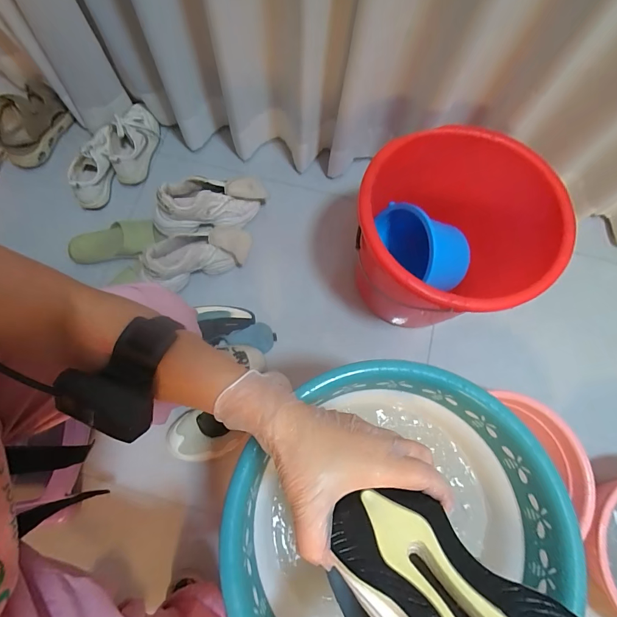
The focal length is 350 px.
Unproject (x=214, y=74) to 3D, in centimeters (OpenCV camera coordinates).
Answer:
(-19.8, -48.1, 72.4)

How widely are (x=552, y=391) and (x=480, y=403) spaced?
2.104ft

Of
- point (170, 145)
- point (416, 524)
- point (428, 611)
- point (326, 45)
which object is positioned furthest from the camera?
point (170, 145)

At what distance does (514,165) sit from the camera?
0.633 meters

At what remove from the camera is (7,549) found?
0.743ft

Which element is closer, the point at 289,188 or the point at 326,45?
the point at 326,45

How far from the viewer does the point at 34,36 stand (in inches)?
27.81

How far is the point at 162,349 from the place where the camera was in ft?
0.877

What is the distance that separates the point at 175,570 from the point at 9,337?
65.8 centimetres

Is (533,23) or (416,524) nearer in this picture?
(416,524)

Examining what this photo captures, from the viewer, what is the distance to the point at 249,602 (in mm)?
335

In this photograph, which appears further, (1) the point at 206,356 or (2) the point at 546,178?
(2) the point at 546,178

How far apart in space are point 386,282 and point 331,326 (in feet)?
0.768

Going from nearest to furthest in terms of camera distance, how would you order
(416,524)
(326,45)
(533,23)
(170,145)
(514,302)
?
(416,524) < (514,302) < (533,23) < (326,45) < (170,145)

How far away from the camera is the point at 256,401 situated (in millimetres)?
257

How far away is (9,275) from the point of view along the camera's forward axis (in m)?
0.215

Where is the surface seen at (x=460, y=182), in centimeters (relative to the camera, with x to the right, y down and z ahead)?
(28.7, -23.8, 68.2)

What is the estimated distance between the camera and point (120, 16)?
64.8 centimetres

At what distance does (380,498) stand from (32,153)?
1.101 metres

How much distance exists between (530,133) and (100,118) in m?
0.974

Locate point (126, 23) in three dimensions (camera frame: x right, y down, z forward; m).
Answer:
(-0.344, -0.535, 0.656)

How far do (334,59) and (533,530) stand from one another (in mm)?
844

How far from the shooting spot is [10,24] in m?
0.687
